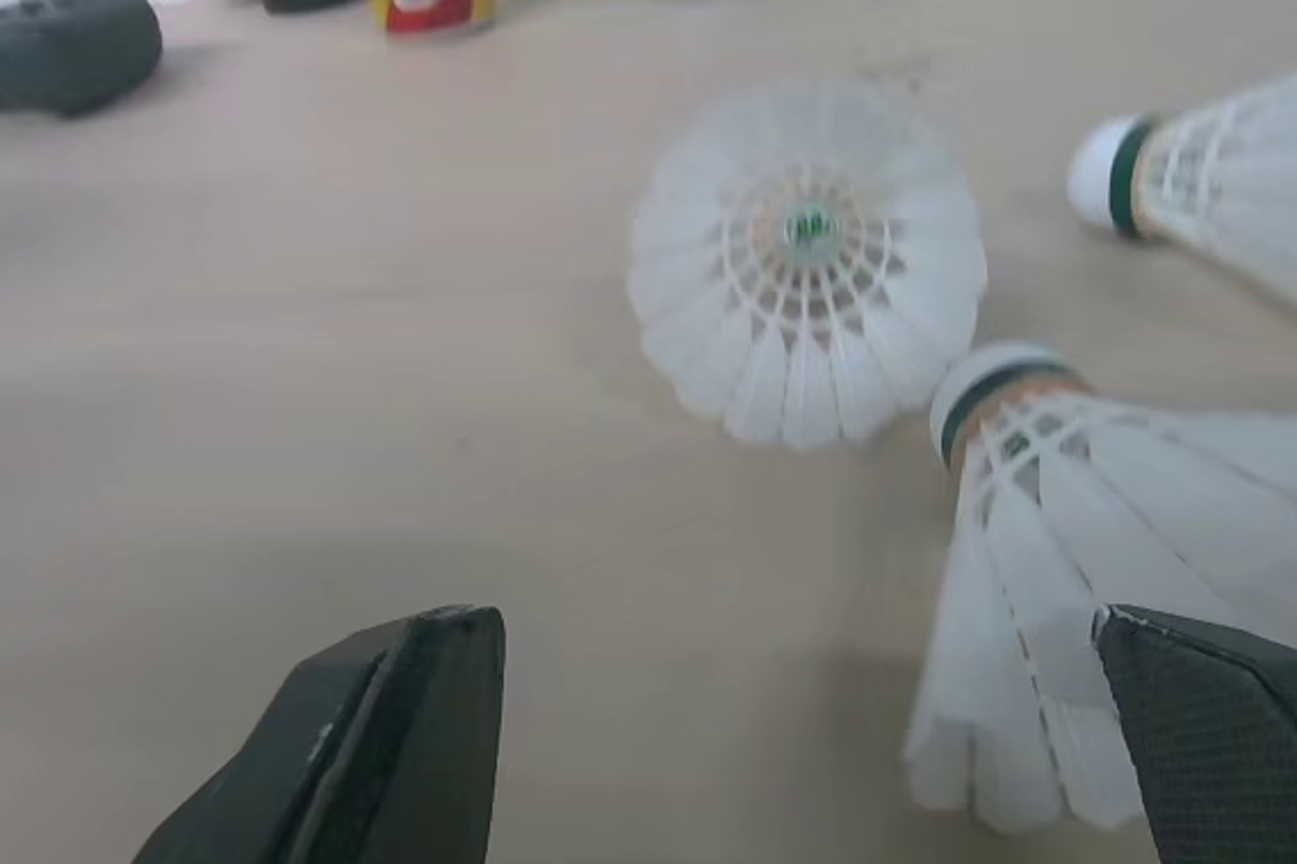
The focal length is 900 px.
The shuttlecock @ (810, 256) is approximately 7.1 cm in width.
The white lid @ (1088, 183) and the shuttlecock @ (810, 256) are 9.5 cm apart.
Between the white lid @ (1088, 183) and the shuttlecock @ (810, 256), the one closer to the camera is the shuttlecock.
